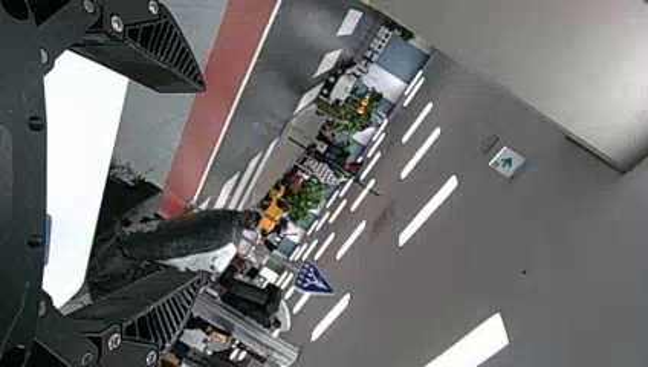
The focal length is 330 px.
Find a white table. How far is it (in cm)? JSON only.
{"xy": [81, 153], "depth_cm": 51.1}
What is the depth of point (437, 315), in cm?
295.6
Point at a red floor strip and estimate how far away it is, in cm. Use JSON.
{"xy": [220, 92], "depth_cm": 298.4}
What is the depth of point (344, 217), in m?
7.851
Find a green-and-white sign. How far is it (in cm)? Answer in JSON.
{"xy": [506, 162], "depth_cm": 303.8}
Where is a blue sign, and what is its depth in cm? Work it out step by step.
Pixel: (311, 280)
Endpoints: (295, 278), (324, 278)
Size in pixels = 324 - 295 = 29 px
True size ~ 35.0 cm
Depth = focal length * true size / size in pixels = 330 * 35.0 / 29 = 398.3 cm
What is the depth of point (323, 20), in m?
4.028
